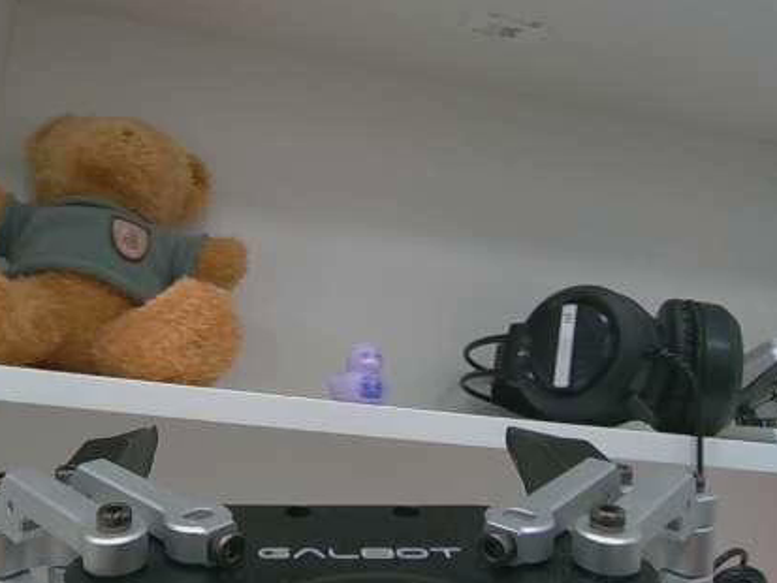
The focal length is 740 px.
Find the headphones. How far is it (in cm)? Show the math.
Position in the image: (589, 360)
Edge pixels: (471, 343), (740, 370)
Size in pixels = √((740 − 471)² + (370 − 343)²) = 270 px
Real size ≈ 18.9 cm
Depth = focal length × real size / size in pixels = 740 × 18.9 / 270 = 51.8 cm
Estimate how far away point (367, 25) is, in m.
0.636
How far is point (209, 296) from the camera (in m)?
0.457
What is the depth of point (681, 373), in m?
0.483
